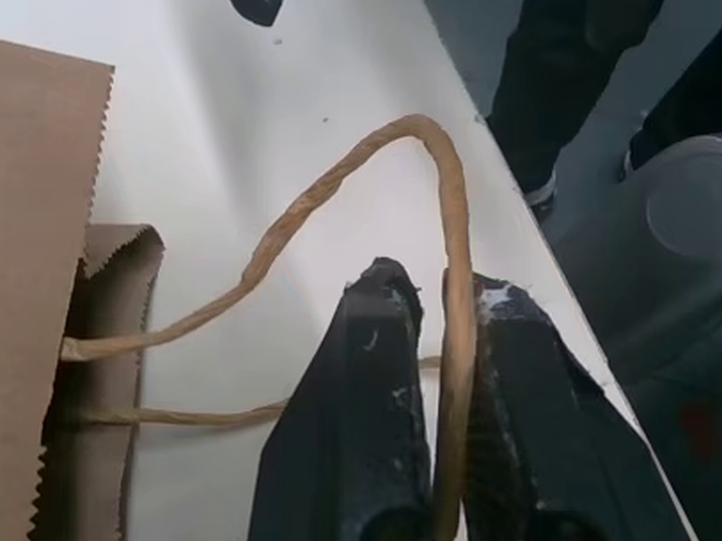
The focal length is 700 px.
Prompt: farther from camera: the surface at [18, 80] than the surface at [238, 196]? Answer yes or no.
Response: no

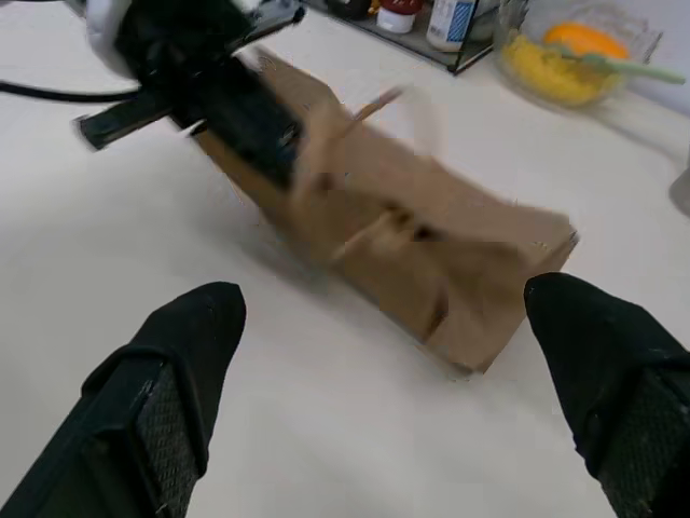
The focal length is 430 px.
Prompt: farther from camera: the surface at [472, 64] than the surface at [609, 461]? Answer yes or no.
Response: yes

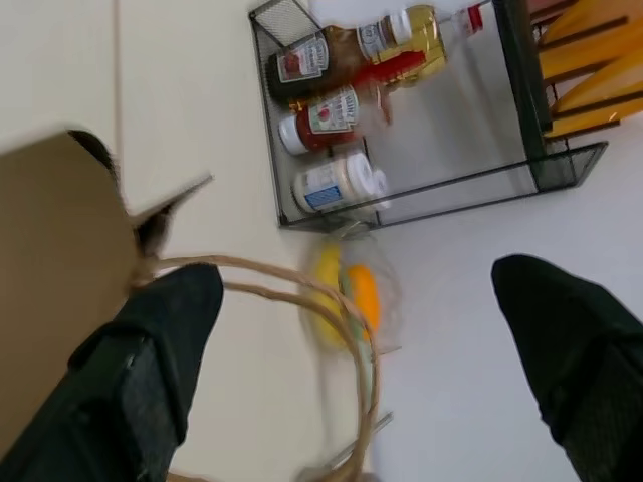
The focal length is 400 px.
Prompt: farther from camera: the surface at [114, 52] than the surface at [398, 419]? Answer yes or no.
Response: no

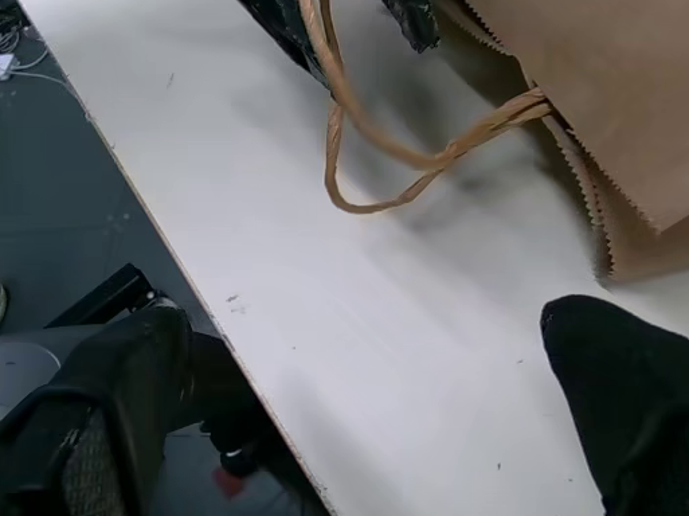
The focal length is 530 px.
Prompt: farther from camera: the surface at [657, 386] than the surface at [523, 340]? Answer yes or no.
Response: no

